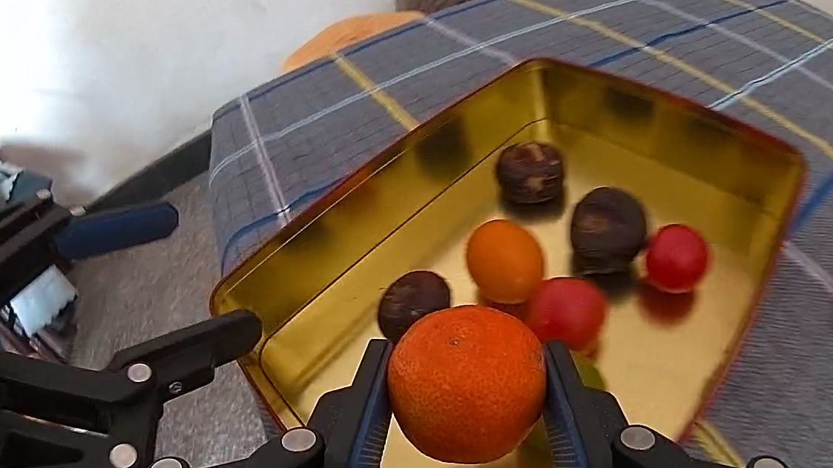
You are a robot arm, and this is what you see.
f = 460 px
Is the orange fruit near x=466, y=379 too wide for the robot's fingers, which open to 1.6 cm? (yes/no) Yes.
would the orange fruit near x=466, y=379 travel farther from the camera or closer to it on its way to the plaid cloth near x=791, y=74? Farther.
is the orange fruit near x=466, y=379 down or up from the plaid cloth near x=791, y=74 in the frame Down.
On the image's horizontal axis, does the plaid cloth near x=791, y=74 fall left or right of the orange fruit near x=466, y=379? Right.
